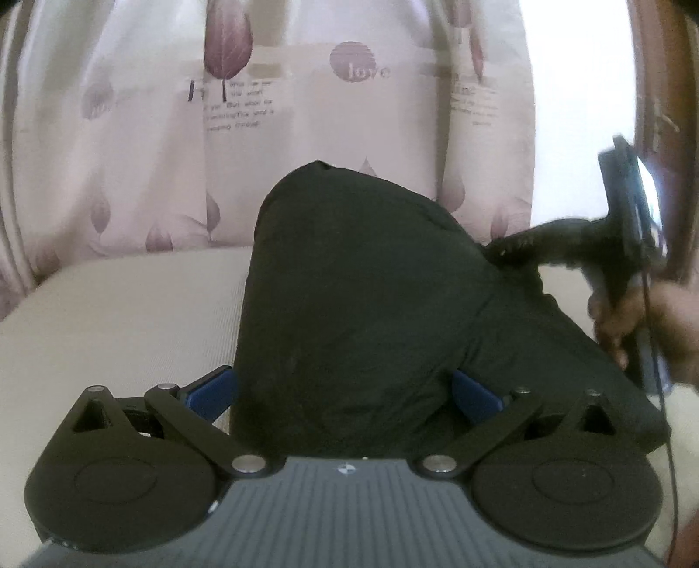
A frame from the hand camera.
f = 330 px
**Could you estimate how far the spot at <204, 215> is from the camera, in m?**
0.535 m

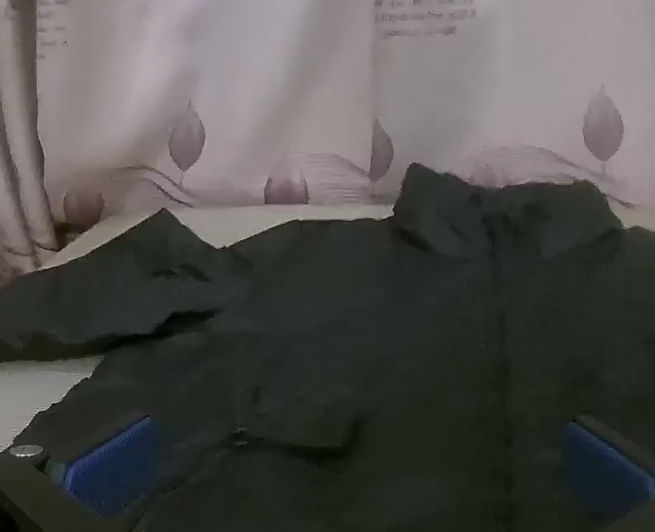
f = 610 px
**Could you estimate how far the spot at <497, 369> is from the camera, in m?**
0.379 m

